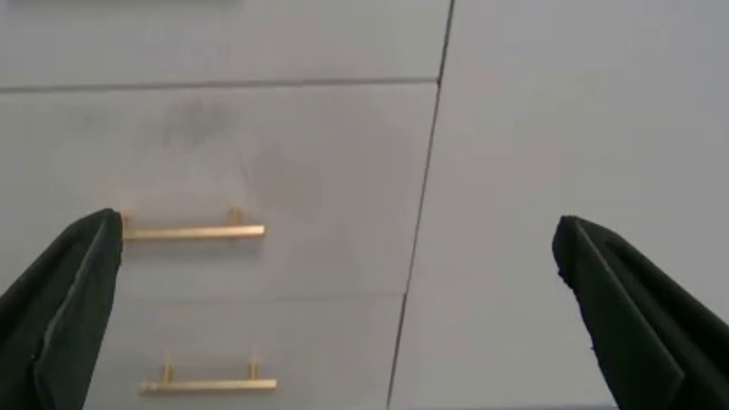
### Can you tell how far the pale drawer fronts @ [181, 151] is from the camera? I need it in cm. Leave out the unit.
43.2

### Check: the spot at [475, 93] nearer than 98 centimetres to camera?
Yep.

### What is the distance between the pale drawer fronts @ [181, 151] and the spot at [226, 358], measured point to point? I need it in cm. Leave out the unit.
28.0

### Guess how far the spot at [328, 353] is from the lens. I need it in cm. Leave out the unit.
63.3

